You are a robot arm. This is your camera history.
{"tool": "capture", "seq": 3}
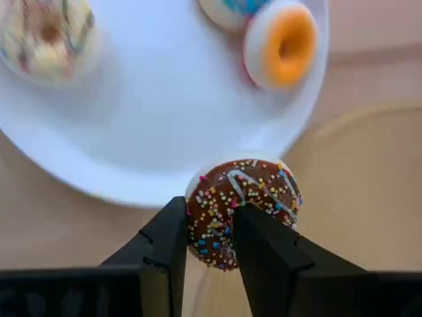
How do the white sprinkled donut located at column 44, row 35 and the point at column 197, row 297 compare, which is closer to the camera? white sprinkled donut located at column 44, row 35
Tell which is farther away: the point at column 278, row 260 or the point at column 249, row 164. point at column 249, row 164
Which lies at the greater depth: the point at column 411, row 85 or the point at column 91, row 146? point at column 411, row 85
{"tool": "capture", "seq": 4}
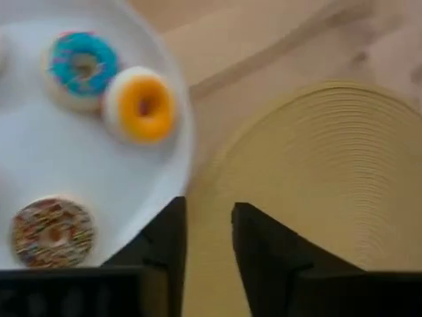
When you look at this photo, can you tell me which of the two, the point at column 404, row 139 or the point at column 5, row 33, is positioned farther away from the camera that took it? point at column 404, row 139
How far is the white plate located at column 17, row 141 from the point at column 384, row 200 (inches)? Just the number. 12.5
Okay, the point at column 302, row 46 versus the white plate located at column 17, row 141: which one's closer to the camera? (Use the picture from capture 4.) white plate located at column 17, row 141
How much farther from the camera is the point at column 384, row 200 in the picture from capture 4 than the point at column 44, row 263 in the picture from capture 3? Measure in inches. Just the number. 5.4
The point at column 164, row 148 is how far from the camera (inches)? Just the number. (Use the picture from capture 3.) 6.7
